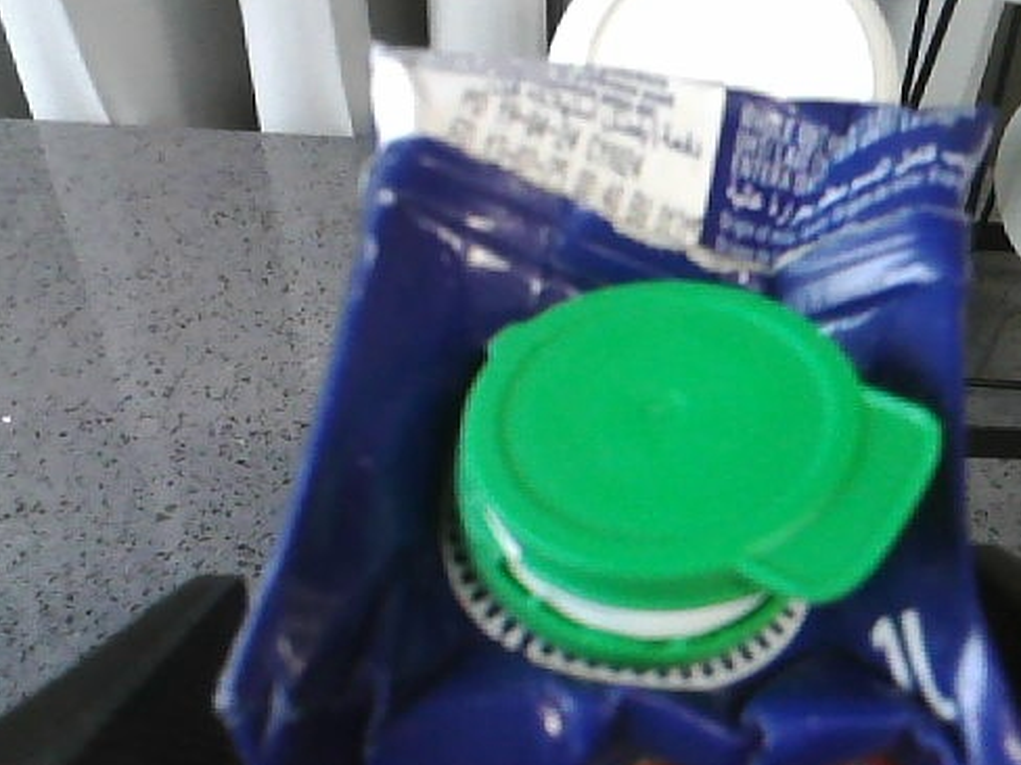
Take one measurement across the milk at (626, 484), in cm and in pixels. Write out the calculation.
Physical span ≈ 5.0 cm
Endpoints: (296, 484), (959, 484)
Span in the image = 959 - 296 = 663 px
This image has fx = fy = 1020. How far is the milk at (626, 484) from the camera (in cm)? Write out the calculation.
Distance = focal length * physical span / span in the image = 1020 * 5.0 / 663 = 7.7 cm
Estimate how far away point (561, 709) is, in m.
0.073
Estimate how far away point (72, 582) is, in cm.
28.9
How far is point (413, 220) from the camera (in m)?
0.090
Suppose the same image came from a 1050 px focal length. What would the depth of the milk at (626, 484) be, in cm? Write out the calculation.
Distance = focal length * physical span / span in the image = 1050 * 5.0 / 663 = 7.9 cm
